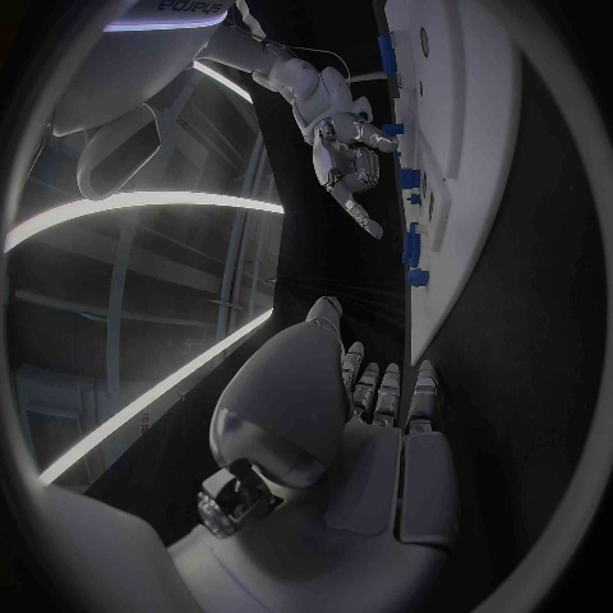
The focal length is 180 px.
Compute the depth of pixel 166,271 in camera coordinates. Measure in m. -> 1.48
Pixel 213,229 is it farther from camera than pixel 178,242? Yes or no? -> Yes.
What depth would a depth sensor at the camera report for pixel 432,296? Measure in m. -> 0.13
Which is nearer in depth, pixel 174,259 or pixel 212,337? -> pixel 174,259
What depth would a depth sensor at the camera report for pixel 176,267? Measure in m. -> 1.58
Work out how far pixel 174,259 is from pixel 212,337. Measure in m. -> 1.00
